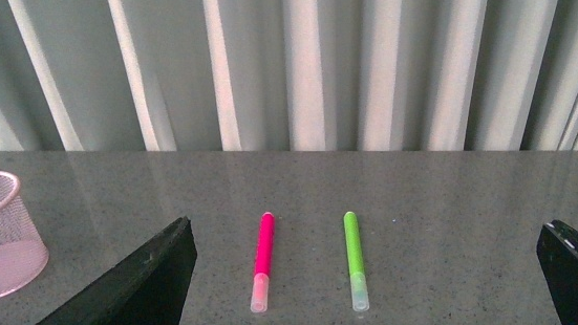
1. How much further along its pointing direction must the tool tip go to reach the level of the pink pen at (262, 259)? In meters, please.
roughly 0.244 m
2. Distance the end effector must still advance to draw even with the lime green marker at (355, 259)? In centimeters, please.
roughly 24.6 cm
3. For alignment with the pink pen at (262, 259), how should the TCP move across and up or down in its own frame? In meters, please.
left 0.076 m / down 0.265 m
